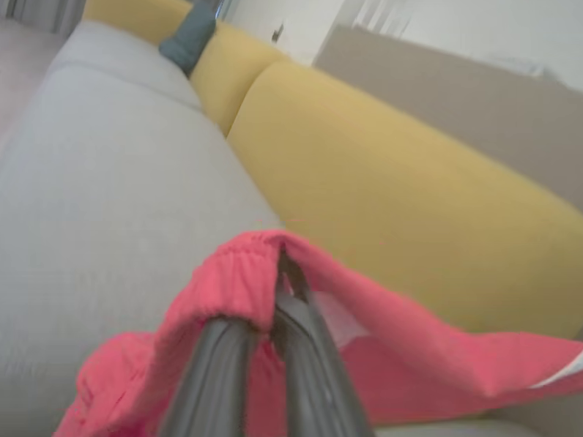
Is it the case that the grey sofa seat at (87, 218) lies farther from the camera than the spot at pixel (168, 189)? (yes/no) no
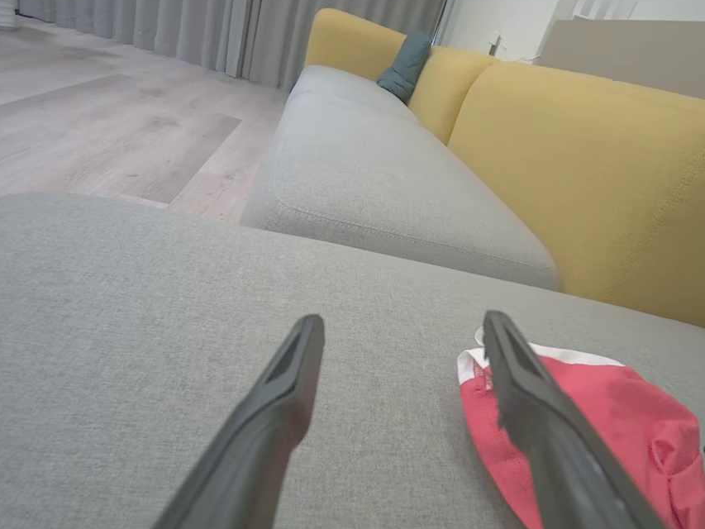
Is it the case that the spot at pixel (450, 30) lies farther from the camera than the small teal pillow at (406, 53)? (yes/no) yes
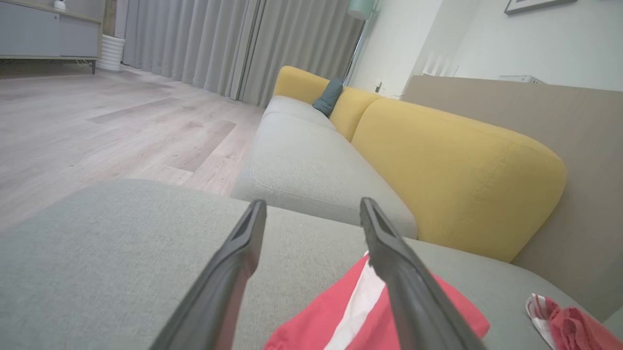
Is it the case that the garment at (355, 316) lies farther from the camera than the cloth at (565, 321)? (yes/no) no
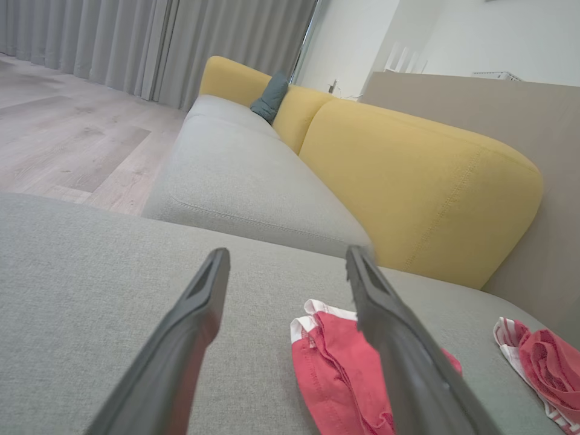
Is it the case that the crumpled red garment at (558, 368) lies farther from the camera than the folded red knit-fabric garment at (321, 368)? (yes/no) yes
